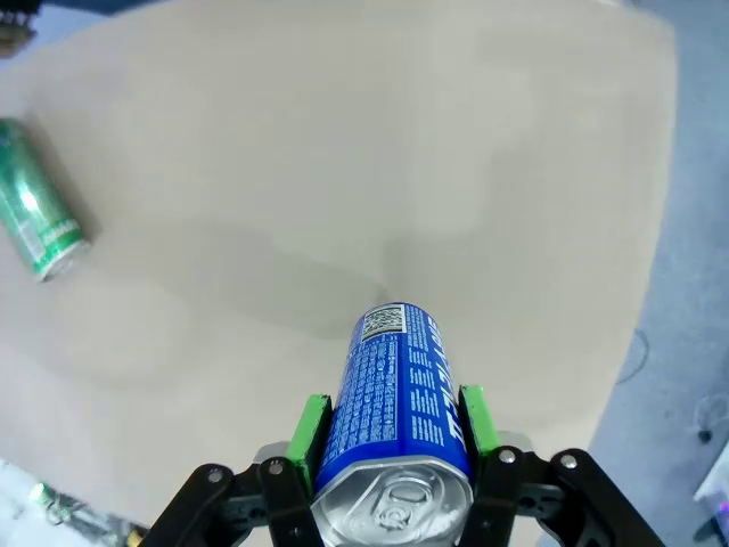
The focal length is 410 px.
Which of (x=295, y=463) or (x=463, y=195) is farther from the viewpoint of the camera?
(x=463, y=195)

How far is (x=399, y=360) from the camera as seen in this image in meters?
0.131

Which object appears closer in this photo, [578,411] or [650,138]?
[650,138]

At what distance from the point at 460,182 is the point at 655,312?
129.6 centimetres

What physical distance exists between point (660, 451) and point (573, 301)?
175.1cm

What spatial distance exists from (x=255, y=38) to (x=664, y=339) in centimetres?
149.0

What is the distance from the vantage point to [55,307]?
0.297m

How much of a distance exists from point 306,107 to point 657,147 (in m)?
0.201

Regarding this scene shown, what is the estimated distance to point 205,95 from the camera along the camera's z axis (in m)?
0.211

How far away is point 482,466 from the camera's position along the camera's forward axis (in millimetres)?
95

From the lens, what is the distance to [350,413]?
112mm

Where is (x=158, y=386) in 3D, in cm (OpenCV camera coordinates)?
(-17.9, 8.7, 31.0)

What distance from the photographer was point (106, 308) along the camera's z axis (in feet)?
0.935

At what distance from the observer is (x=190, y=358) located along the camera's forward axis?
29.0cm

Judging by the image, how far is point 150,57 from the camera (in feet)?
0.669

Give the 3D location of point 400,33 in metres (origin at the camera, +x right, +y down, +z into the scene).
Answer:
(0.016, -0.129, 0.186)

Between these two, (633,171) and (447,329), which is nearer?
(633,171)

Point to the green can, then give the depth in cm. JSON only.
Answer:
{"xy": [40, 228], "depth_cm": 22.4}
